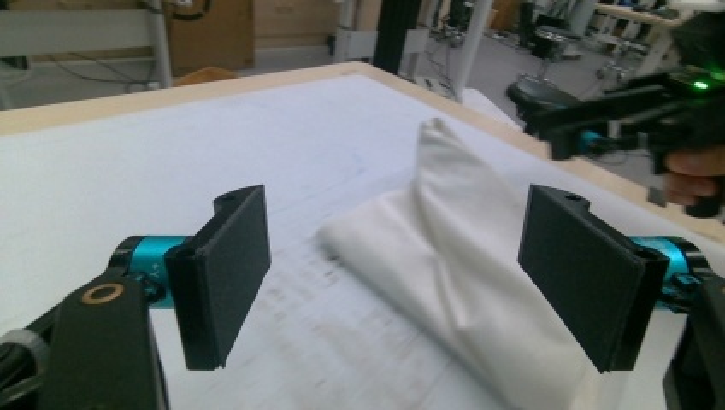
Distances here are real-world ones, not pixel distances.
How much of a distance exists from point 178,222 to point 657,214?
0.45 meters

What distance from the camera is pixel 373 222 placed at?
26.3 cm

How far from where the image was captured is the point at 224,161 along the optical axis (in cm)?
32.3

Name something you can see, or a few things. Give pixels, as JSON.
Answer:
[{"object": "cloth", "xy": [445, 257]}]

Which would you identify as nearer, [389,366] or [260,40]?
[389,366]

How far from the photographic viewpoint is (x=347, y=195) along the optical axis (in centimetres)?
31.4

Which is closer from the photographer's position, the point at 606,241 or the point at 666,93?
the point at 606,241

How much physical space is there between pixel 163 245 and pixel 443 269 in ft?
0.63

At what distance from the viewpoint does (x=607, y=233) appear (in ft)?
0.25

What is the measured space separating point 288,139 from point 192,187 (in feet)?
0.38

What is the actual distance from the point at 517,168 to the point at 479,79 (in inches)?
99.50

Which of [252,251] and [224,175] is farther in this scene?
[224,175]

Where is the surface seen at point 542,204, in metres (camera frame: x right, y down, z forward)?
(0.048, 0.000, 0.099)

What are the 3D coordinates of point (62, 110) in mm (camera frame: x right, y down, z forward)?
(-282, -89, 345)

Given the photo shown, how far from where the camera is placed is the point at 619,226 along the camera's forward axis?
1.155 feet

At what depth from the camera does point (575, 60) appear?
12.915 ft

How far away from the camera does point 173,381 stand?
171mm

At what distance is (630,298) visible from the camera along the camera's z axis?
0.07 m
